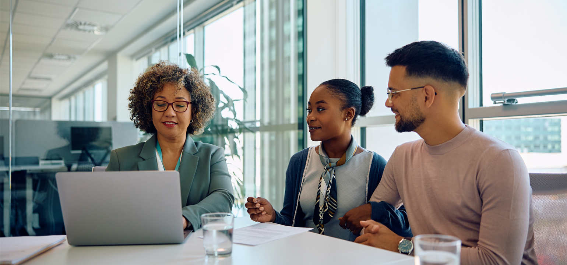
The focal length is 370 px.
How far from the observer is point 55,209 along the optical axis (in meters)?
2.58

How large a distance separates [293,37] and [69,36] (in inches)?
77.0

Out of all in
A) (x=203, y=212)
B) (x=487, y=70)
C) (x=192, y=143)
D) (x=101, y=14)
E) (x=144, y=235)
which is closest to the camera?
(x=144, y=235)

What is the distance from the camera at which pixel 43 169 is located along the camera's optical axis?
2.58 metres

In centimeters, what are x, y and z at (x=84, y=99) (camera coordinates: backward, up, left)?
(-273, 25, 148)

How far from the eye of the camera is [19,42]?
8.32ft

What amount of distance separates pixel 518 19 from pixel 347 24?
1.48m

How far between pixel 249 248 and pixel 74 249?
51cm

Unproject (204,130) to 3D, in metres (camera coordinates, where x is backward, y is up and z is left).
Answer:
(-3.21, 0.02, 0.69)

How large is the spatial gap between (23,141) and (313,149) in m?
2.03

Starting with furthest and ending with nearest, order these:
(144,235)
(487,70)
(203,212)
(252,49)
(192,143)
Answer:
(252,49), (487,70), (192,143), (203,212), (144,235)

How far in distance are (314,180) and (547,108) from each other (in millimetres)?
1317

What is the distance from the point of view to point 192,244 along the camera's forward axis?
3.61ft

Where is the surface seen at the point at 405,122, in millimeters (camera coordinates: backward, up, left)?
(-1461, 42, -485)

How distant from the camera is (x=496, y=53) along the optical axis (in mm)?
2275

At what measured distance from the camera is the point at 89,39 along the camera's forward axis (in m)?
2.79

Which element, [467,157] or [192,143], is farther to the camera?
[192,143]

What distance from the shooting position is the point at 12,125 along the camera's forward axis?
8.16ft

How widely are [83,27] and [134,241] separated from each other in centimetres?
228

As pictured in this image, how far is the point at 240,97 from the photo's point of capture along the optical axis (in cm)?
343

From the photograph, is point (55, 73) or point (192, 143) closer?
point (192, 143)

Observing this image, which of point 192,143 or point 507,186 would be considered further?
point 192,143

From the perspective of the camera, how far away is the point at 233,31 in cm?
344
